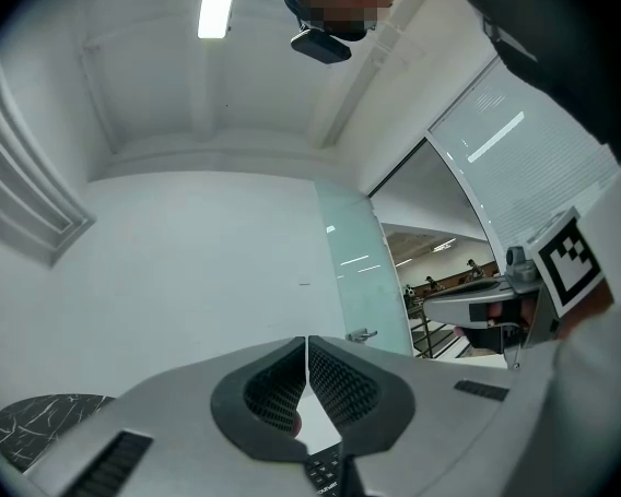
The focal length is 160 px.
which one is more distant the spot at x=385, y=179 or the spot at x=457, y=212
the spot at x=457, y=212
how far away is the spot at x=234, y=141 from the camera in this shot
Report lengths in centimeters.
175cm
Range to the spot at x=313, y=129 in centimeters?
206cm
